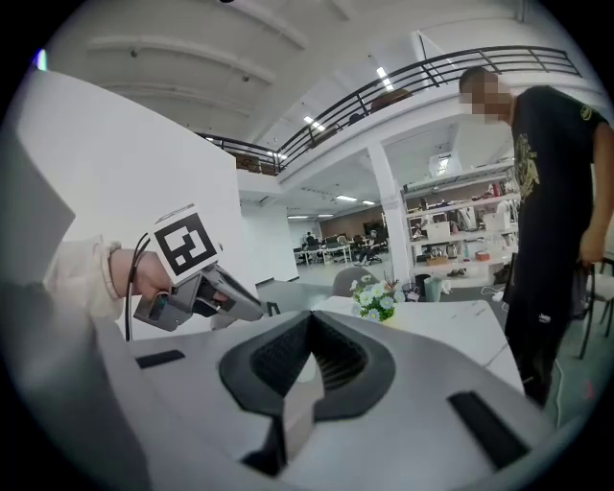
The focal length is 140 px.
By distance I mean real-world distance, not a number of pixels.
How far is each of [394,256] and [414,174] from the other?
3365 millimetres

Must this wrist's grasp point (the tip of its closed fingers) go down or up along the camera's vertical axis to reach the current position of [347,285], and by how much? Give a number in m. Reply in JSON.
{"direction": "down", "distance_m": 0.263}

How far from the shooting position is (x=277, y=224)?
495.1 cm

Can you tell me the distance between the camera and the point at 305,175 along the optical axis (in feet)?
9.705

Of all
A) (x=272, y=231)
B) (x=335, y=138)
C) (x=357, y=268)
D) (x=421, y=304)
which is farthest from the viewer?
(x=272, y=231)

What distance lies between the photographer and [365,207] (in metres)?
5.834

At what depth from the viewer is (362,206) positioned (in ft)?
19.290

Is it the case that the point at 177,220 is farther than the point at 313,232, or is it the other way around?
the point at 313,232

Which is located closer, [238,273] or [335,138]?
[238,273]

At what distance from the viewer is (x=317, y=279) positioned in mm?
4389

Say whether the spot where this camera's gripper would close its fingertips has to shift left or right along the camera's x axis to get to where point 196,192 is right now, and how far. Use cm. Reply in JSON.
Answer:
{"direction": "left", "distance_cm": 94.6}

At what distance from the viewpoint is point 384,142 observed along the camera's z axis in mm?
1890

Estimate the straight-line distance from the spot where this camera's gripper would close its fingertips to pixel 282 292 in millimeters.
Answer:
3854

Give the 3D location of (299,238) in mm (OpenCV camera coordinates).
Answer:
(-530, -149, 6365)

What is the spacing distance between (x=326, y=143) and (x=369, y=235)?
14.379 feet

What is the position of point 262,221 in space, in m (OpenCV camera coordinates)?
(-1.608, -0.672, 4.550)

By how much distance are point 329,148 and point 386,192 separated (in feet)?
4.321

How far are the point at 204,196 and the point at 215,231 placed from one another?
32.0cm

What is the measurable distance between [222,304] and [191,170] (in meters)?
1.369

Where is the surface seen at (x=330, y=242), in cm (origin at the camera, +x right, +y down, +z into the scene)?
(82.9, 2.1, 638.3)

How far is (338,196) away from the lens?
4642mm

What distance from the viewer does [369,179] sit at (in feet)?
13.325

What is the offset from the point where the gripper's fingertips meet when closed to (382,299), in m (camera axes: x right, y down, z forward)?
(0.194, 0.101, 0.241)

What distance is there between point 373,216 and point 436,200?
2.624 m

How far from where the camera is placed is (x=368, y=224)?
5.869 meters

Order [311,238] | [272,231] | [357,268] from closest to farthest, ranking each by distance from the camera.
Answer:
[357,268], [272,231], [311,238]

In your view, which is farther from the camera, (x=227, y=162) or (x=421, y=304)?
(x=227, y=162)
